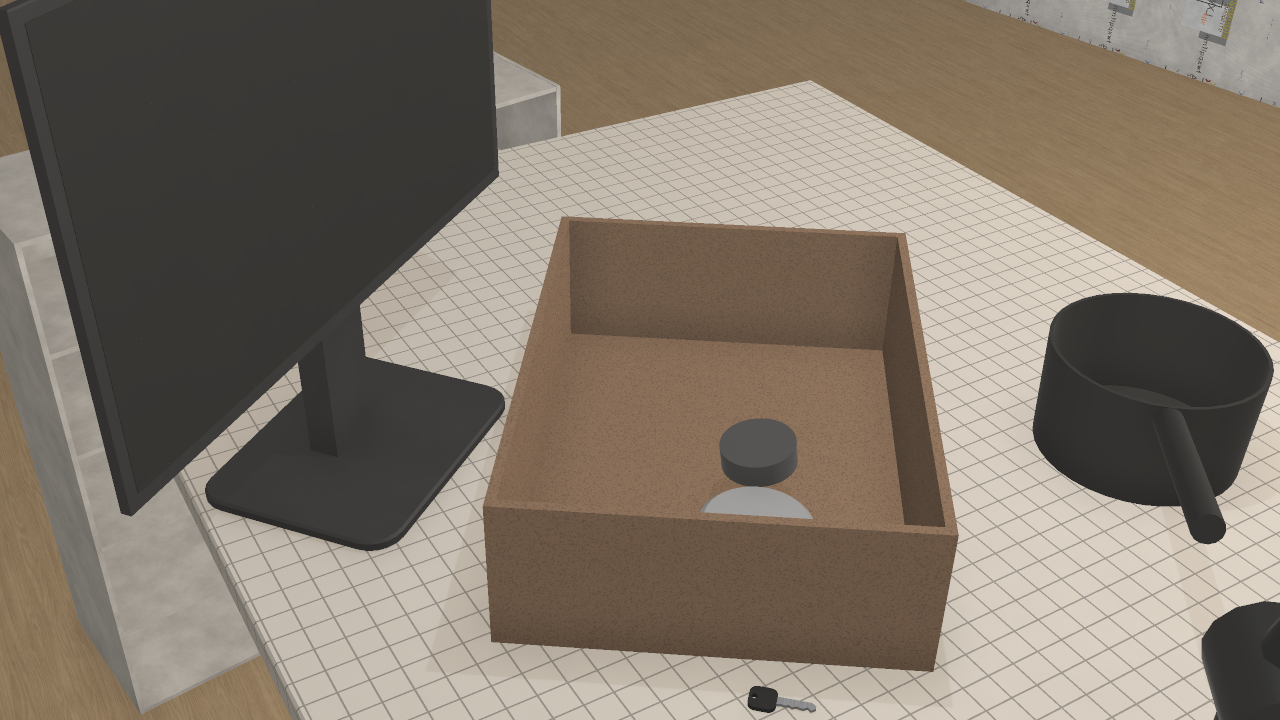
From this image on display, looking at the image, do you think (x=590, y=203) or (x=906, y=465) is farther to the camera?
(x=590, y=203)

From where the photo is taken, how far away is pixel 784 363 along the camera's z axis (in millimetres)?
1226

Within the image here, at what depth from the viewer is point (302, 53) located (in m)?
0.909

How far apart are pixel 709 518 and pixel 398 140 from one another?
0.402 m

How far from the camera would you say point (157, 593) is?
194.1cm

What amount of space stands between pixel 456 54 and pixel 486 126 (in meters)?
0.094

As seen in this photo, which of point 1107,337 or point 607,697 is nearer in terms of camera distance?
point 607,697

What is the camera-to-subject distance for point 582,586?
0.903 m

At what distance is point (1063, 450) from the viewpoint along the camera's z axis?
109.3cm

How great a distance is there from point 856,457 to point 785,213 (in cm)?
43.4

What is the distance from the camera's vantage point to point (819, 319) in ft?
4.045

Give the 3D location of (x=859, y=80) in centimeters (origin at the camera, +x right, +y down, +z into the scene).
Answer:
(64.1, -81.6, 399.7)

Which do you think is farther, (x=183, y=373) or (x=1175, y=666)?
(x=1175, y=666)

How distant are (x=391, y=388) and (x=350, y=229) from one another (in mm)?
198

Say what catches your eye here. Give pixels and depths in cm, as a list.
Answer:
- cap (758,452): 102.8 cm
- monitor (259,235): 90.6 cm

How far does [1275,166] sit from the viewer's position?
354.7cm

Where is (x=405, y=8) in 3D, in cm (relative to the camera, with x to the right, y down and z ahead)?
(-17.5, -26.3, 102.3)

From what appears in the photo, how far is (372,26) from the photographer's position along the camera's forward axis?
3.229 ft
